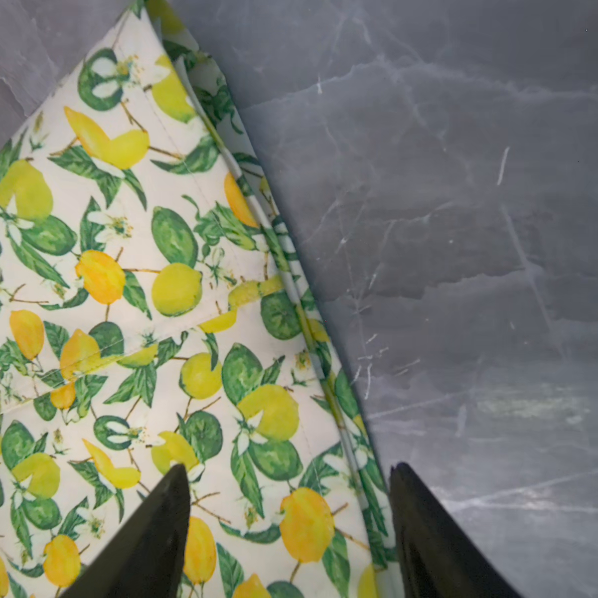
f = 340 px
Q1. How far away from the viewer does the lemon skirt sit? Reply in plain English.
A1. Looking through the camera, the lemon skirt is about 152 mm away.

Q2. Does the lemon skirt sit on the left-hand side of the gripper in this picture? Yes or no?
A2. yes

